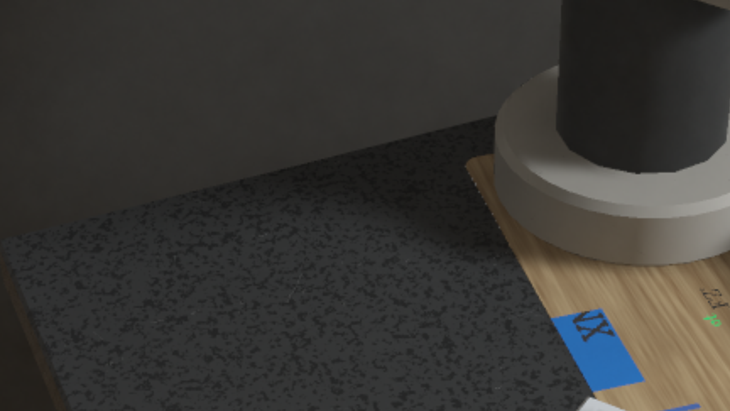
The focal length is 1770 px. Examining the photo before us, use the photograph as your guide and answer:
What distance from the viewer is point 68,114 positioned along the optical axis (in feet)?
3.472

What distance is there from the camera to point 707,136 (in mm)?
831

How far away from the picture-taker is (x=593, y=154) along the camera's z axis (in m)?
0.838

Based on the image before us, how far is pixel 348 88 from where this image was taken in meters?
1.127

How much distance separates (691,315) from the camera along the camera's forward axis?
802mm

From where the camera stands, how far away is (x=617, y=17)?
2.594 ft

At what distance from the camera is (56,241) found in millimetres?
862
